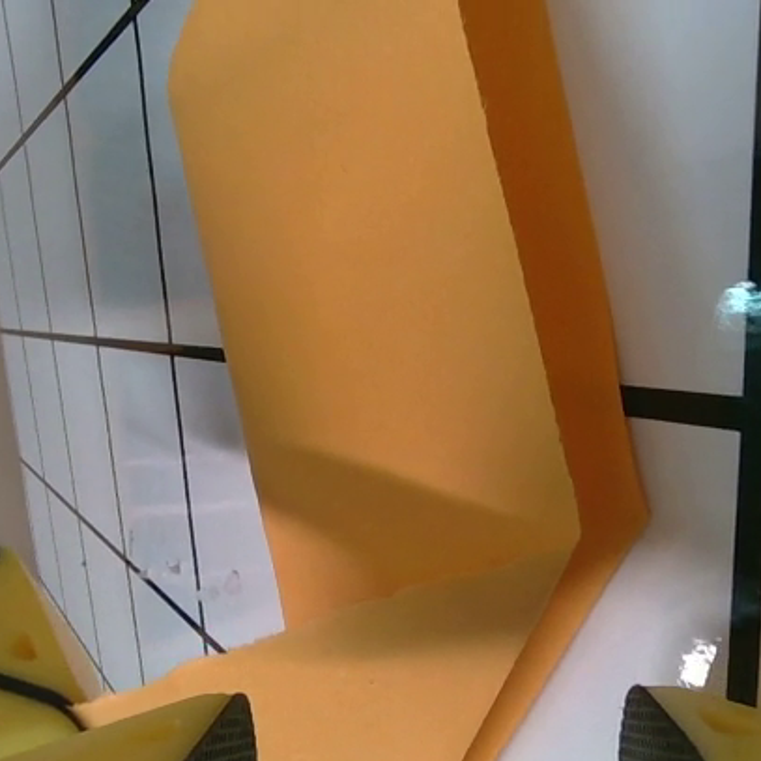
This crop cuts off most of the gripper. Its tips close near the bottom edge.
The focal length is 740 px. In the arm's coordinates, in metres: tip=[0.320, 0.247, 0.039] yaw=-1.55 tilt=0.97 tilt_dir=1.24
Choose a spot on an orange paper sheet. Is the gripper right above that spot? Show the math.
Orange paper sheet: at (378, 148)
Where the gripper would land: (591, 666)
Offset right in the picture ≈ -0.039 m
Offset up in the picture ≈ 0.079 m
Picture right, in the arm's axes = (cos(yaw), sin(yaw)) = (cos(-1.55), sin(-1.55)) = (0.021, -1.000)
Picture up, in the arm's axes = (-sin(yaw), cos(yaw)) = (1.000, 0.021)
Move = offset right · picture right + offset up · picture up = -0.039 · (0.021, -1.000) + 0.079 · (1.000, 0.021) = (0.078, 0.041) m
Target = tip + move = (0.320, 0.247) + (0.078, 0.041) = (0.398, 0.288) m
Distance to move = √(0.078² + 0.041²) = 0.088 m
Lined up (within 0.02 m)? 0.088 ≥ 0.02, so no
